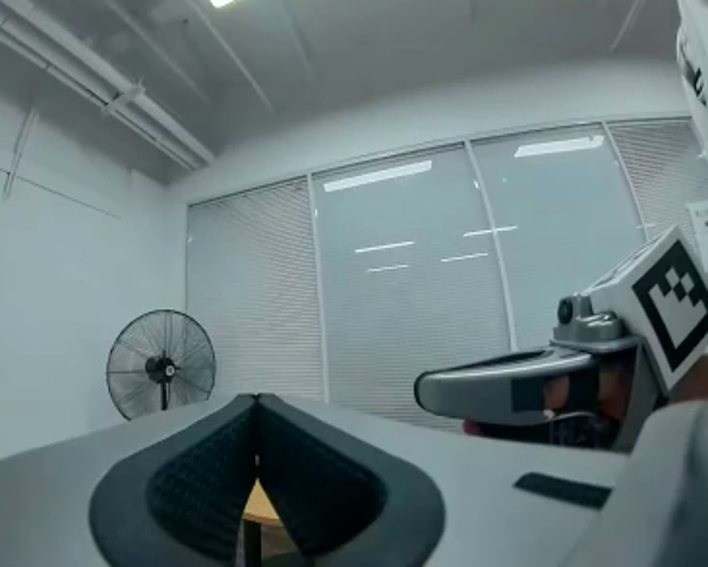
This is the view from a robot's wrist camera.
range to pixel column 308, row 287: 6.7 ft
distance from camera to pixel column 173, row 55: 5.8 ft
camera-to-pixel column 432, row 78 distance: 7.0 ft
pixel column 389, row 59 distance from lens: 7.3 ft
